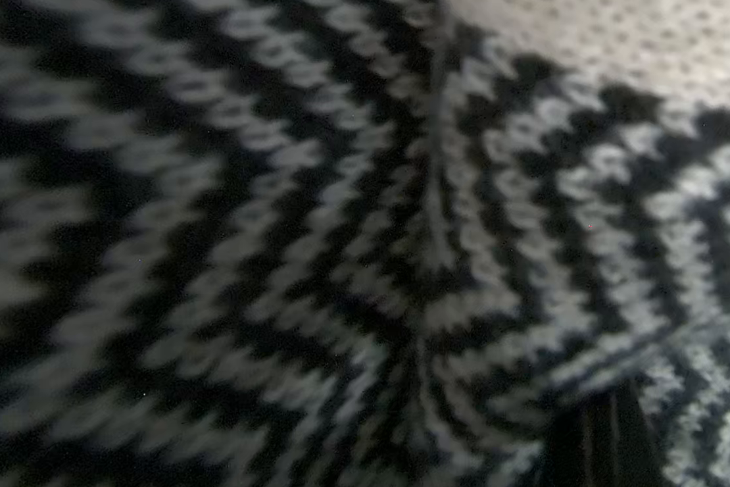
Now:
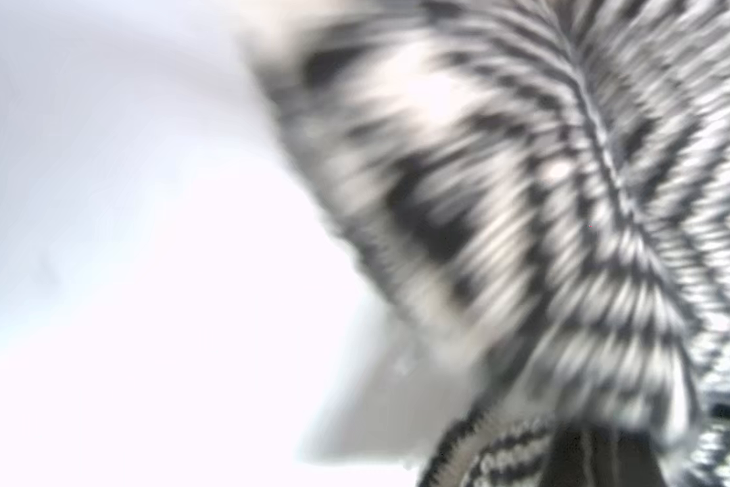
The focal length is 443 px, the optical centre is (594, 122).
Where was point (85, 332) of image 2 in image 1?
out of view
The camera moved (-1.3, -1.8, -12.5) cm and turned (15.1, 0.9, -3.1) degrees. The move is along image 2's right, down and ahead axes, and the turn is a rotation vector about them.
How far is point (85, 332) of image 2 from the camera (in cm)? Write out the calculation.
Match in image 1: out of view, so can't triangulate
Depth ≈ 11.3 cm
